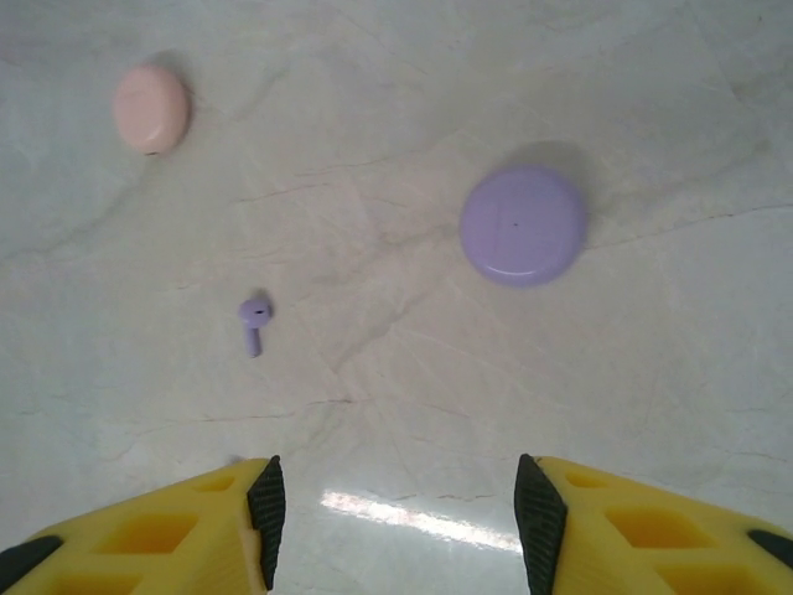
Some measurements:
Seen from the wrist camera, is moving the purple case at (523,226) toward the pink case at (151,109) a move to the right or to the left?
Left

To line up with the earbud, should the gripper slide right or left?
Left

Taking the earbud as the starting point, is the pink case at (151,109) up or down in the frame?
Up

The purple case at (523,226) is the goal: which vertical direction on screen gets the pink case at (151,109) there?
Down

